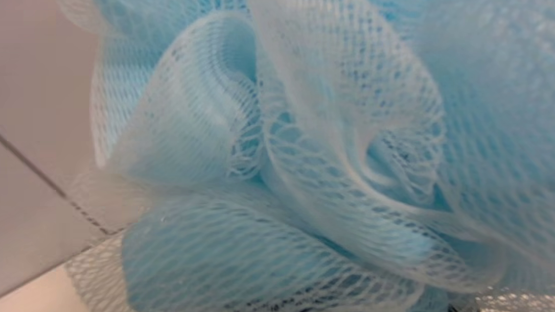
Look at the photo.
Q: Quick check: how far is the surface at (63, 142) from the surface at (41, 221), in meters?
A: It's about 0.113 meters.
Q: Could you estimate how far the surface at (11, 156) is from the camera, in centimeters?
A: 30.1 centimeters.
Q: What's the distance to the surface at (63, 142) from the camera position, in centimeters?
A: Around 32.2 centimeters.
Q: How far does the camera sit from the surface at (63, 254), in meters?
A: The depth is 0.421 meters.
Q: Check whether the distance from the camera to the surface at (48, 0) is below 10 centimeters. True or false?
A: false
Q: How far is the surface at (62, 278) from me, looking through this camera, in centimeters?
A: Around 41.8 centimeters.
